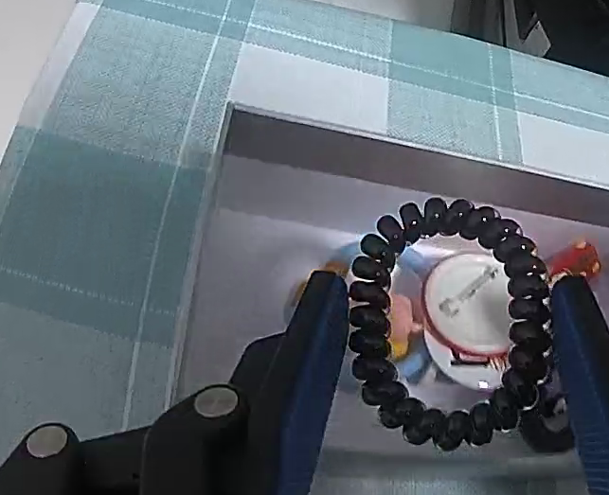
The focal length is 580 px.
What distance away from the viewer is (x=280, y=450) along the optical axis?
79mm

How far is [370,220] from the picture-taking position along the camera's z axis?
0.724ft

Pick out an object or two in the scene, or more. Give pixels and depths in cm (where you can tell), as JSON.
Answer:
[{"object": "checked table", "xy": [87, 222], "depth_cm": 21.2}, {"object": "black bead bracelet", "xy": [447, 327]}, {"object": "grey box", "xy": [447, 167], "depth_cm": 18.8}]

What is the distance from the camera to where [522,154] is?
0.892 ft

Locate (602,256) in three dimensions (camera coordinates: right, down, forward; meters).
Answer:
(0.128, 0.007, 0.231)

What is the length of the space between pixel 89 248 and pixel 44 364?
0.047m

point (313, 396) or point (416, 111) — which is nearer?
point (313, 396)

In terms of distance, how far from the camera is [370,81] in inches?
10.72

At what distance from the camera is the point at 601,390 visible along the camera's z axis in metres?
0.078

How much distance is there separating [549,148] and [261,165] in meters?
0.163

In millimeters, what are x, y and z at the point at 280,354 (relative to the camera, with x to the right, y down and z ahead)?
(-4, 18, 98)

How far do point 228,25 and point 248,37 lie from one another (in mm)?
12

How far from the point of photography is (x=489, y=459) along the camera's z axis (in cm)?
20.0

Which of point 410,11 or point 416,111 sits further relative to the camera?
point 410,11

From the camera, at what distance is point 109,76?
0.788 ft

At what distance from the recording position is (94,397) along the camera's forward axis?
187 millimetres

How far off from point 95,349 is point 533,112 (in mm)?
242

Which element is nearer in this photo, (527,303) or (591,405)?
(591,405)
